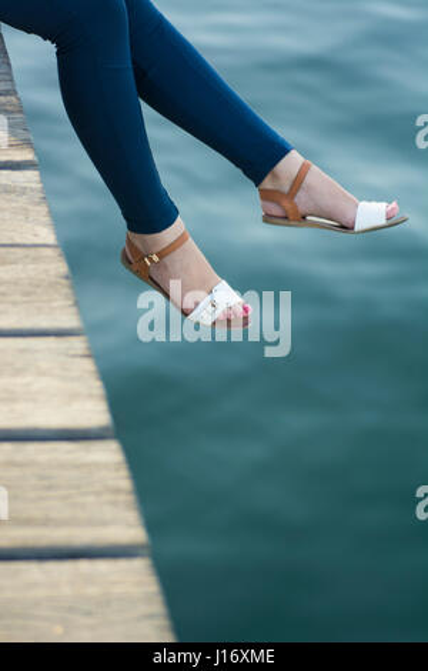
In real life, the tan leather sandal @ x=298, y=222 is about 0.24m long.
As far as I can tell, the sandal ankle strap @ x=154, y=256 is 2.75m from the camera.
From the lens, the tan leather sandal @ x=298, y=222 is about 2.91m away.
